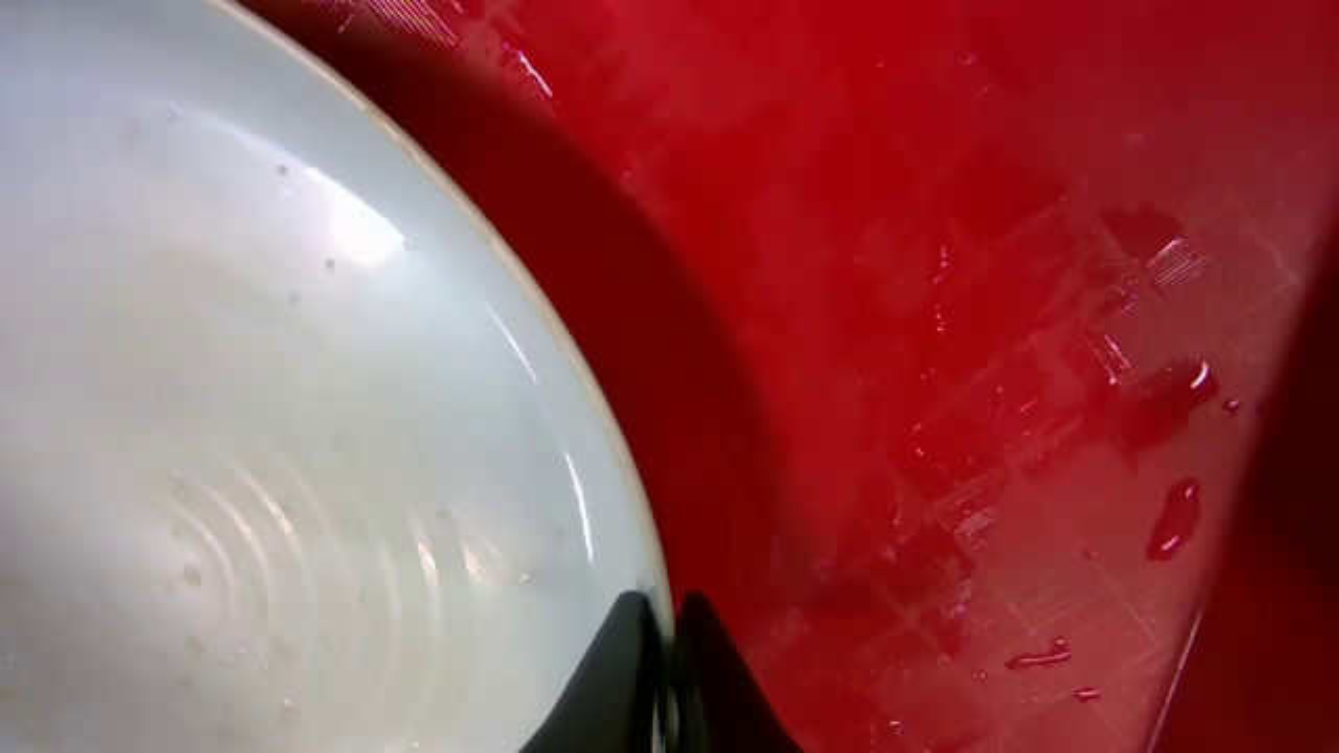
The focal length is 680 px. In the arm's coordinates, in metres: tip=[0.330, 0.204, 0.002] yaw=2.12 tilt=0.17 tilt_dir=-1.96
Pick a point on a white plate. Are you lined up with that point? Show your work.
White plate: at (327, 532)
Spot straight below the gripper: (668, 584)
Offset right in the picture ≈ -0.051 m
Offset up in the picture ≈ 0.008 m
Picture right, in the arm's axes = (cos(yaw), sin(yaw)) = (cos(2.12), sin(2.12)) = (-0.522, 0.853)
Picture up, in the arm's axes = (-sin(yaw), cos(yaw)) = (-0.853, -0.522)
Move = offset right * picture right + offset up * picture up = -0.051 * (-0.522, 0.853) + 0.008 * (-0.853, -0.522) = (0.020, -0.048) m
Target = tip + move = (0.330, 0.204) + (0.020, -0.048) = (0.350, 0.156) m
Length of the move = sqrt(0.020^2 + (-0.048)^2) = 0.052 m
Lined up (within 0.02 m)? 0.052 >= 0.02, so no
